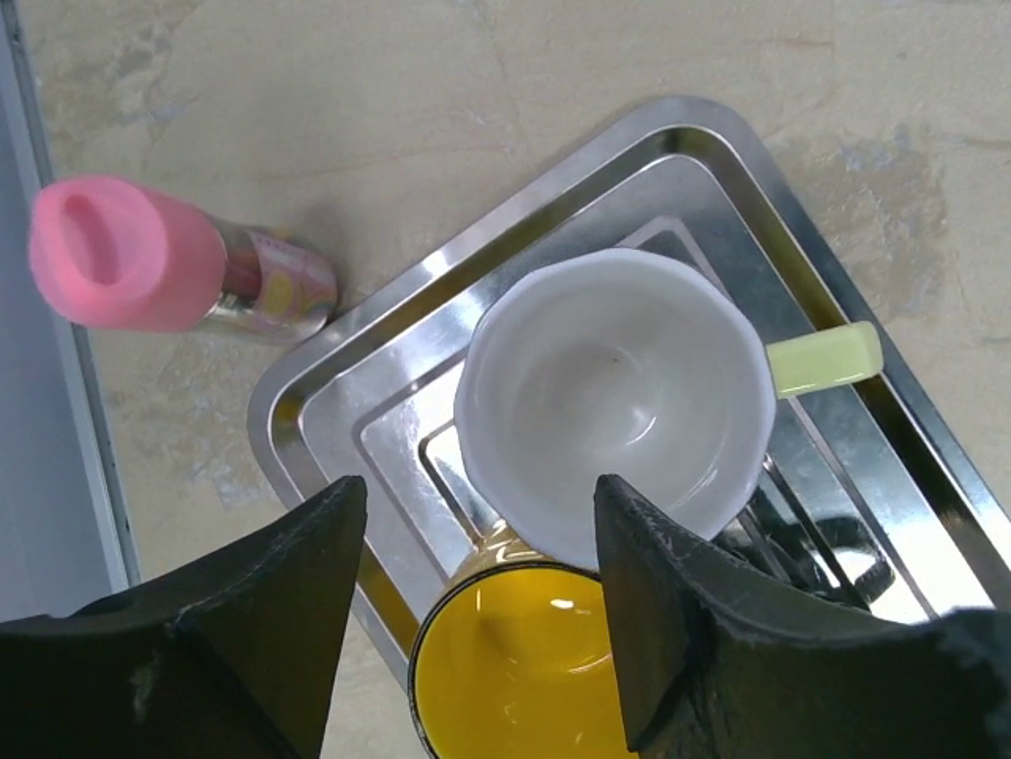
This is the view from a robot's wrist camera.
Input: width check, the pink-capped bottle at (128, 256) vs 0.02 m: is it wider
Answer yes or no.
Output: Yes.
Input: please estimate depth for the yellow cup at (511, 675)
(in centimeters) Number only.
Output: 25.5
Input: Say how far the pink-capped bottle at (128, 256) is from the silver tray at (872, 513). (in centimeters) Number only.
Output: 28.8
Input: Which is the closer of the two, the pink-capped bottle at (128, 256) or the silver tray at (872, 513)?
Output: pink-capped bottle
